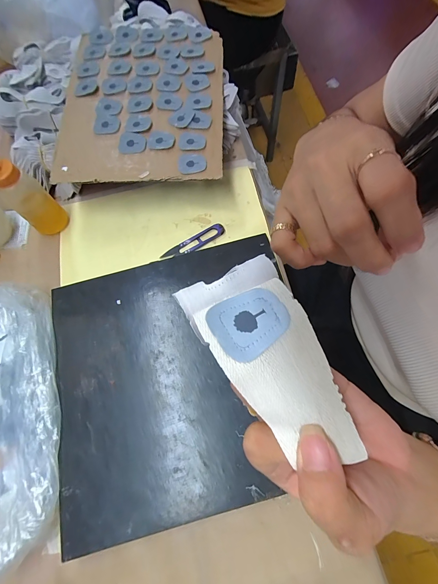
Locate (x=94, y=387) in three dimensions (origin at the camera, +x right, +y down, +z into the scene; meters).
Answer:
(-0.148, 0.114, 0.333)

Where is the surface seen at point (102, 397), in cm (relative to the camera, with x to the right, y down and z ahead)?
(-13.7, 12.4, 32.8)

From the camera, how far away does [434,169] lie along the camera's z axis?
191 millimetres

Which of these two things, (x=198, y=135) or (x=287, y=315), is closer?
(x=287, y=315)

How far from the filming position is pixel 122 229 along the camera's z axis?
430 millimetres

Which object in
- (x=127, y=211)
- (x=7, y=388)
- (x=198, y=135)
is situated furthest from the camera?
(x=127, y=211)

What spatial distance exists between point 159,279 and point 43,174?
0.856 feet

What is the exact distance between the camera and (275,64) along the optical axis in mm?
970

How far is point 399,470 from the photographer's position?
0.160 m

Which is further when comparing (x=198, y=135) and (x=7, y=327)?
(x=198, y=135)

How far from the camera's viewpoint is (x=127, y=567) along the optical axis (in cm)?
29.7

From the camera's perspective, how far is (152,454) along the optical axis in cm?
30.6

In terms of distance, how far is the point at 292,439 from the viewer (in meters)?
0.138

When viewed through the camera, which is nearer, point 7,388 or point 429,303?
point 429,303

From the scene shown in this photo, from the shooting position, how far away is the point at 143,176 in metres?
0.379

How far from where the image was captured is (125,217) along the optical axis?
433 millimetres

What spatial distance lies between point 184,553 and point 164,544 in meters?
0.024

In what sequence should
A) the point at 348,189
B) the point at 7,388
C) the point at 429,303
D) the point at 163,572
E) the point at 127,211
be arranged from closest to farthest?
the point at 348,189 < the point at 429,303 < the point at 163,572 < the point at 7,388 < the point at 127,211

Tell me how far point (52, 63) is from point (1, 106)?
0.401 feet

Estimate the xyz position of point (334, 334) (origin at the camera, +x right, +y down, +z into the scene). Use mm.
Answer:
(171, 63, 411)

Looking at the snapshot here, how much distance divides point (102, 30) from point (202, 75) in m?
0.220

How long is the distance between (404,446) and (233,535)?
0.239 meters

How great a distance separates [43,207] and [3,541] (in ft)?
1.271
